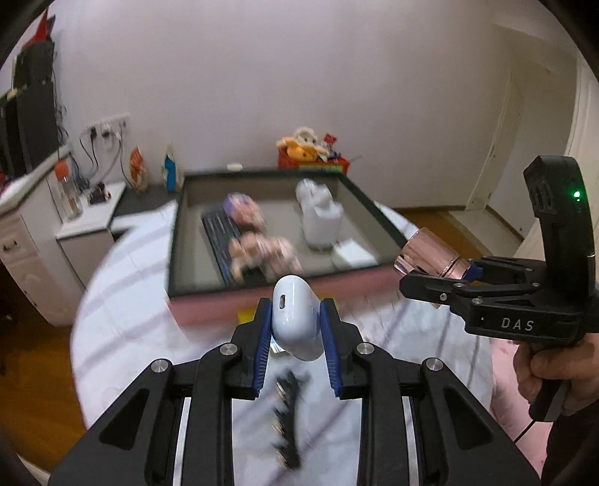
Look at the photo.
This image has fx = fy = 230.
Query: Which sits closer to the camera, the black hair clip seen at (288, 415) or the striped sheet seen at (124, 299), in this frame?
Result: the black hair clip
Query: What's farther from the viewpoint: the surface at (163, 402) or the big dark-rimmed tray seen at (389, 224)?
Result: the big dark-rimmed tray seen at (389, 224)
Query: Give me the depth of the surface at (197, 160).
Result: ~1.054 m
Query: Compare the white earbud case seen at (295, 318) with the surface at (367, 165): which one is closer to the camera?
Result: the white earbud case seen at (295, 318)
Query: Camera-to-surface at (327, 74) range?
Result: ~0.976 m
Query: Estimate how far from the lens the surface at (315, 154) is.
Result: ~1.009 m
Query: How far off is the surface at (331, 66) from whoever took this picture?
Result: ~0.947 m
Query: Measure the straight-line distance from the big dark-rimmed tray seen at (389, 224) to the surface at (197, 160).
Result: ~1.062 m
